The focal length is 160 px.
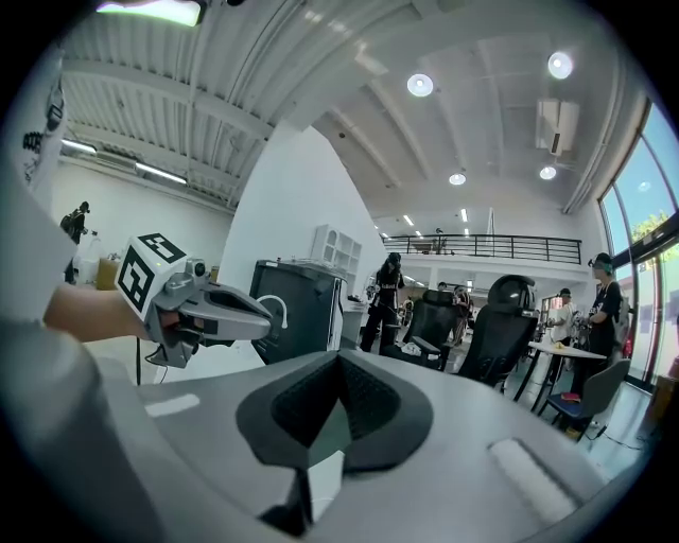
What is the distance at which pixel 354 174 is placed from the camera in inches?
223.22

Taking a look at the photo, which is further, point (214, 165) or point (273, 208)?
point (214, 165)

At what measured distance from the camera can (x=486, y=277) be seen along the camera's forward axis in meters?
4.286

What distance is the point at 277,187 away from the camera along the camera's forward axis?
3.848ft

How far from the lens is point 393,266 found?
206.1 cm

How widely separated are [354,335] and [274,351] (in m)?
1.717

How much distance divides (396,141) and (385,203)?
2660 mm

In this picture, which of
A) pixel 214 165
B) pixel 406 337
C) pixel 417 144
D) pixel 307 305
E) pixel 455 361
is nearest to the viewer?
pixel 307 305

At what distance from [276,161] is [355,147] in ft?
15.737

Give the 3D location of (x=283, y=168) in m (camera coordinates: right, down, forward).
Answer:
(-0.472, -0.881, 1.172)

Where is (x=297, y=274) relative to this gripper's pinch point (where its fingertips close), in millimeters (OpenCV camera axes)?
(-250, -39, 851)

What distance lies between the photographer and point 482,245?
431.7 centimetres

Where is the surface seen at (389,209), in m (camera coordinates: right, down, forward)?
(2.171, -2.698, 6.447)

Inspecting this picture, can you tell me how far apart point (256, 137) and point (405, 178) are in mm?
5910

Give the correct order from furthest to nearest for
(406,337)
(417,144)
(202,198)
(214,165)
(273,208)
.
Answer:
(417,144) > (202,198) > (214,165) > (406,337) > (273,208)

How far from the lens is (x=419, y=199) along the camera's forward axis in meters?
5.749

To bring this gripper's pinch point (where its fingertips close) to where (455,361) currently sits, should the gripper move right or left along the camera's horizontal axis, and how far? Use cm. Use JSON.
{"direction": "right", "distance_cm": 223.9}

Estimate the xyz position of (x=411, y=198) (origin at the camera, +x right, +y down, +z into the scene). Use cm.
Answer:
(293.8, -300.5, 589.4)

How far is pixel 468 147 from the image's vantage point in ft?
10.612

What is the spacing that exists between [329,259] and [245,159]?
2066 millimetres

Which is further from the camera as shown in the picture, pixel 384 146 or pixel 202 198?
pixel 384 146

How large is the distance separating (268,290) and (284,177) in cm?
93.9

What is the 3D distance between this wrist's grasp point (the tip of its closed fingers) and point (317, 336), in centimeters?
103.3

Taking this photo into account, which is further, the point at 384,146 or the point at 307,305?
the point at 384,146

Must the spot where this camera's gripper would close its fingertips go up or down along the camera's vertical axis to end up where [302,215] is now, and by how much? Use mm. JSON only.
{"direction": "up", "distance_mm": 881}

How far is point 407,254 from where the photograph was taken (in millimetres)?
5671

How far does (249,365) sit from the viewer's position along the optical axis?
610 mm
